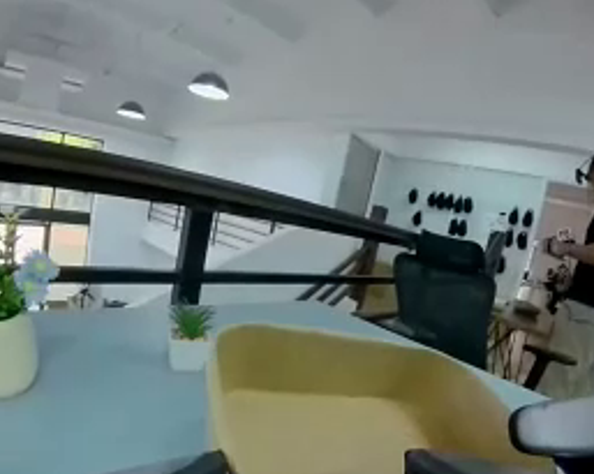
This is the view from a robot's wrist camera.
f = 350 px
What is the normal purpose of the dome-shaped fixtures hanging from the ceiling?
Providing light

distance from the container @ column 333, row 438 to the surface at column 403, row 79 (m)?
~4.31 m

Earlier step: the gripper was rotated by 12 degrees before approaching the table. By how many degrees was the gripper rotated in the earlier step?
The gripper was rotated by 12 degrees.

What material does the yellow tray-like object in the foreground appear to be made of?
Plastic

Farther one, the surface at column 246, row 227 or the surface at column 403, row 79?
The surface at column 246, row 227

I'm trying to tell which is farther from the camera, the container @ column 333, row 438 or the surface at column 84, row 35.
The surface at column 84, row 35

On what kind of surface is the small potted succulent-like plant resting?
A light blue-grey tabletop

